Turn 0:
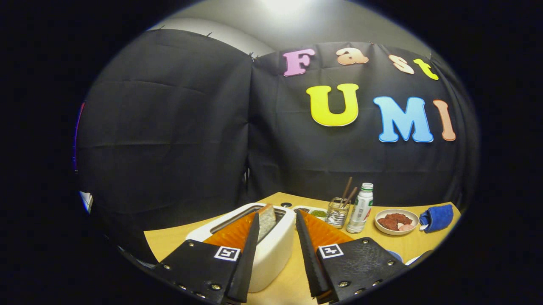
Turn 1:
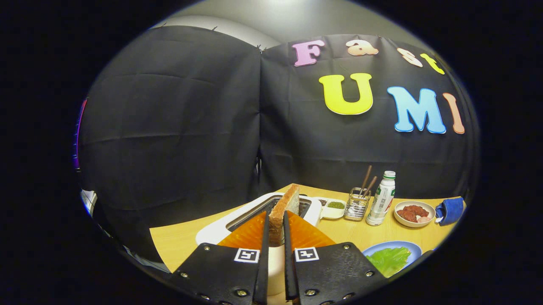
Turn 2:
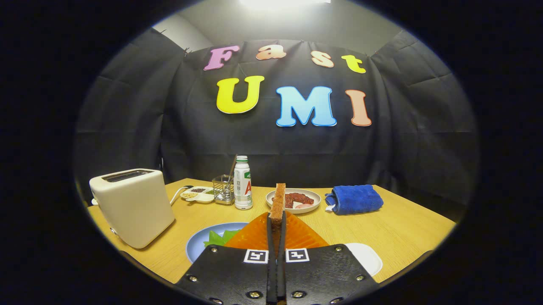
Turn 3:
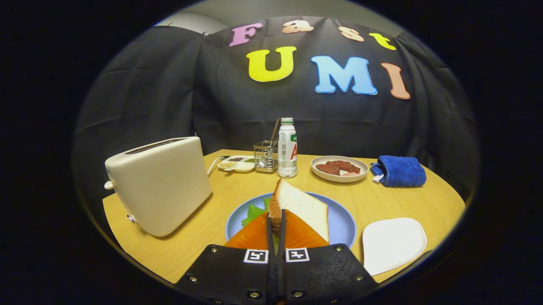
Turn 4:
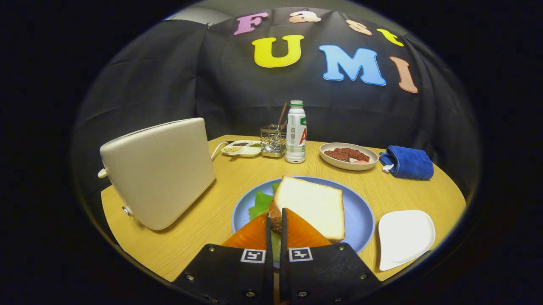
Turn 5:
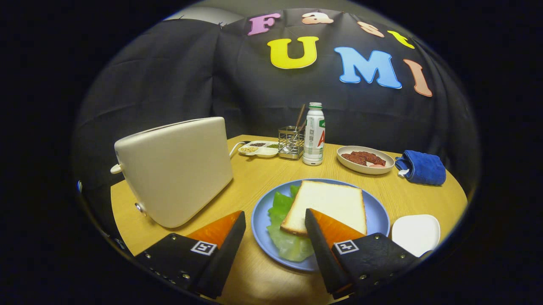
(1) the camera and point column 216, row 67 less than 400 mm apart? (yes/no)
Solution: no
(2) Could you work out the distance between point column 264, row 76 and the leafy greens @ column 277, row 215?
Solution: 808 mm
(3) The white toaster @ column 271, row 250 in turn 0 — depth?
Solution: 140 mm
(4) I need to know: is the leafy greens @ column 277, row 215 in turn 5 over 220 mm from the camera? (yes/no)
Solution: no
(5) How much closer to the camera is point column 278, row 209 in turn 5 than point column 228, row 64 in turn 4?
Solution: 458 mm
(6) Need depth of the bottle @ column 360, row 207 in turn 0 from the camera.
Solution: 326 mm
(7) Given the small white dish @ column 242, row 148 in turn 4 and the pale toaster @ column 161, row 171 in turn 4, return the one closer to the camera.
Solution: the pale toaster
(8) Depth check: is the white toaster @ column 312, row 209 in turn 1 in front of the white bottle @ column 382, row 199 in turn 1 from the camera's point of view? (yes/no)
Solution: yes
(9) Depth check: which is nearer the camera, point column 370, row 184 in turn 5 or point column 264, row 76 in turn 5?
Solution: point column 370, row 184 in turn 5
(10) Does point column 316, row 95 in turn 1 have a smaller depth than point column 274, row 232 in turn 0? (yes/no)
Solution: no
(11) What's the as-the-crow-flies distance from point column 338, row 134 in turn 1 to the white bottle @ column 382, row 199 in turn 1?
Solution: 469 mm
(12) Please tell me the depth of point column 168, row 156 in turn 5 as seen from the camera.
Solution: 139 mm
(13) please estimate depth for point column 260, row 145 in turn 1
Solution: 973 mm
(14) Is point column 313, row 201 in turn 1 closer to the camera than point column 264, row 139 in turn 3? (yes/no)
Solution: yes
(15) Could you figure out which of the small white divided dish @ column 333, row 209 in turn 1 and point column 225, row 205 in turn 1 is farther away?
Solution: point column 225, row 205 in turn 1
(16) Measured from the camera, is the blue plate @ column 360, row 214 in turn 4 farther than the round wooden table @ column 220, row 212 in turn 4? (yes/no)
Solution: no
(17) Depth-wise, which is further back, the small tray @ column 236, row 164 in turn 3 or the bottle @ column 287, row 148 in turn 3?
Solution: the small tray
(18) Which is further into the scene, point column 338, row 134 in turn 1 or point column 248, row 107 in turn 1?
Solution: point column 248, row 107 in turn 1
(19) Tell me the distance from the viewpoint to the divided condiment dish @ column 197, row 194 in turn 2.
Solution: 462 mm
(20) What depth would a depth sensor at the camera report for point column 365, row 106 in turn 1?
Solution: 562 mm
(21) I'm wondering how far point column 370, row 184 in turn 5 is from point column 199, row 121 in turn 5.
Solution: 398 mm
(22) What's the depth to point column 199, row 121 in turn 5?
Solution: 191 mm
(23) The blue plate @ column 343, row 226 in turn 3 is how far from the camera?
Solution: 178 mm
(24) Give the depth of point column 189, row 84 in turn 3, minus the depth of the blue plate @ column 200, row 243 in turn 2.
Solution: 528 mm
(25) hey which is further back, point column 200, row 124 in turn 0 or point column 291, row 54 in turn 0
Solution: point column 291, row 54 in turn 0
